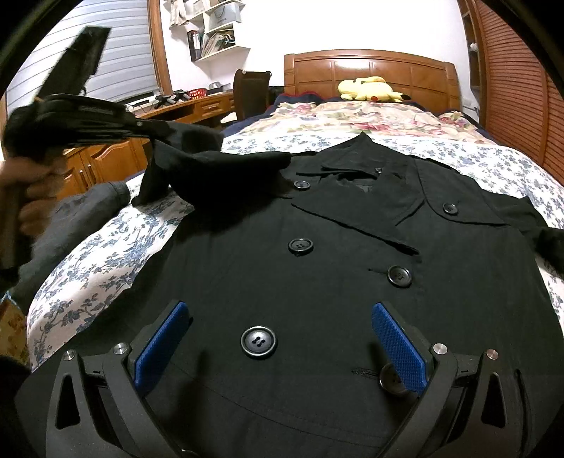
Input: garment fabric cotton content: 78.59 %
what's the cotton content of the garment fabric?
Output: The garment fabric's cotton content is 78.59 %.
Input: Depth estimate for the large button located at <259, 342>, please. [cm] Just the number.
Output: 12.8
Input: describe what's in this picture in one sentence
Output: A black buttoned garment is spread out on a bed with floral bedding in a bedroom, with gripper fingers in the foreground and a hand holding a black device at the left.
Input: How long would a straight line from the sheet located at <105, 254> to the coat located at <317, 282> be, in cm? Just the number.
Output: 26.6
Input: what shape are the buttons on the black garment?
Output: round
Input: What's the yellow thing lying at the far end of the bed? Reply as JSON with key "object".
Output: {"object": "plush toy"}
